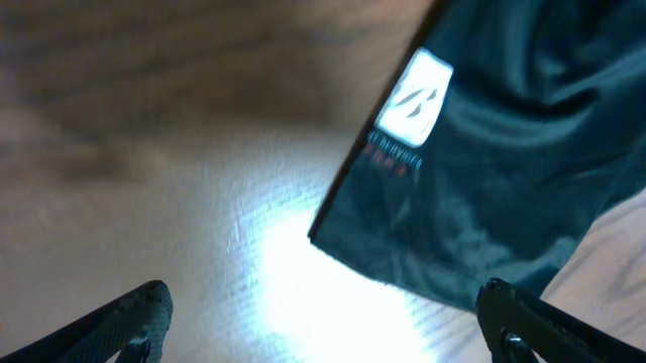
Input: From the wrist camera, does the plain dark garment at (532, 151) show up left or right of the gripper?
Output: right
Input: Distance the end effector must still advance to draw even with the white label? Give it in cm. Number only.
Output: 8.2
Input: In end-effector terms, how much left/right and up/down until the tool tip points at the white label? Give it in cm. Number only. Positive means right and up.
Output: [+3.9, +3.1]
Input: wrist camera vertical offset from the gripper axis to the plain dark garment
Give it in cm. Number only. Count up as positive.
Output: +0.8
